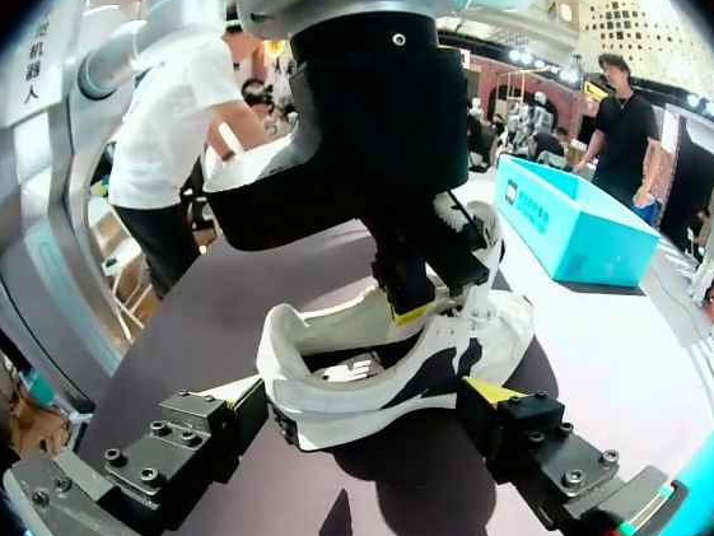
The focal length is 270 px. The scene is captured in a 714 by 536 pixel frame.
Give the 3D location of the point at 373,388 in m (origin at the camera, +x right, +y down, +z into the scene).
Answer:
(0.011, 0.078, 0.162)

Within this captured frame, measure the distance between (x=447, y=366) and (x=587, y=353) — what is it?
255mm

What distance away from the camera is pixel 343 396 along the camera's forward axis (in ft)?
0.516

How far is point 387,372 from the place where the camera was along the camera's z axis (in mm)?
167

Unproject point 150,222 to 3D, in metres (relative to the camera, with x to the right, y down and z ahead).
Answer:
(-0.673, -0.161, 0.679)

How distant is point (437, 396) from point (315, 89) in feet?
0.733

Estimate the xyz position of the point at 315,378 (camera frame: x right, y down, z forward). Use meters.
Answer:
(-0.027, 0.069, 0.158)

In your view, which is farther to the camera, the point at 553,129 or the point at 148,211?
the point at 553,129

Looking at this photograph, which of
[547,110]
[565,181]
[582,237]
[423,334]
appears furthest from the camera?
[547,110]

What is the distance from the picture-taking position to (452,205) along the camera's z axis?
0.104 m

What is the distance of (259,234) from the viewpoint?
9.4cm

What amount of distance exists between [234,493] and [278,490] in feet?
0.130

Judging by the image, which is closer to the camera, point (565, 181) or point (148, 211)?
point (565, 181)

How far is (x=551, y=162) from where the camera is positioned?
269.3 cm

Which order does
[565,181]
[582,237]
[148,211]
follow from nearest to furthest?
[582,237], [565,181], [148,211]

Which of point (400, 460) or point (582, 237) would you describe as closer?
point (400, 460)

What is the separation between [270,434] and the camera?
0.198 m

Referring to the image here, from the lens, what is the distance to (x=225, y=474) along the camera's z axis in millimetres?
58

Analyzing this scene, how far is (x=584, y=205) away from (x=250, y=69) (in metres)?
5.369

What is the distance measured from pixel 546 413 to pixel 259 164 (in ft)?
0.437

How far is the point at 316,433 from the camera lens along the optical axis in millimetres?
183

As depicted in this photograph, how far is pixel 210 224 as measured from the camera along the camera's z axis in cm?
149.3

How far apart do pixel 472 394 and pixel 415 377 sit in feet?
0.293
